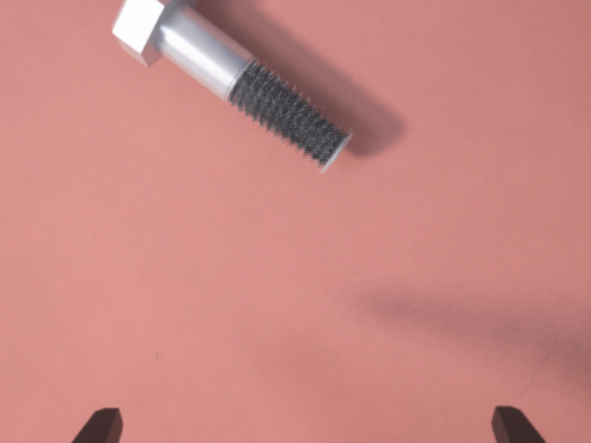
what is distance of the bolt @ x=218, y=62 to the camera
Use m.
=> 0.125 meters
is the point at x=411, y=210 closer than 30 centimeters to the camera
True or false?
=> true
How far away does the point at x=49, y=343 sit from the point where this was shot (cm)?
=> 18.6 centimeters
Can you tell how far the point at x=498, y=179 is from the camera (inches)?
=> 5.3 inches
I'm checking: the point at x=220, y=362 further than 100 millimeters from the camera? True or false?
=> true
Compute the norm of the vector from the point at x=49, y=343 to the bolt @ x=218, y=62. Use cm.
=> 11.3 centimeters
